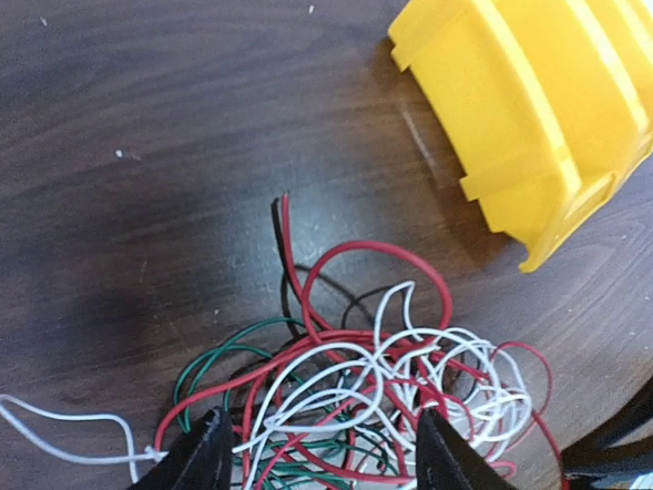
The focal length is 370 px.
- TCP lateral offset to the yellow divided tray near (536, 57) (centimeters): right: 15.5
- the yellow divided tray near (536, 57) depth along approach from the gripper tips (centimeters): 19.3
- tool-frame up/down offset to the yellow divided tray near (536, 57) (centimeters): up: 11.5
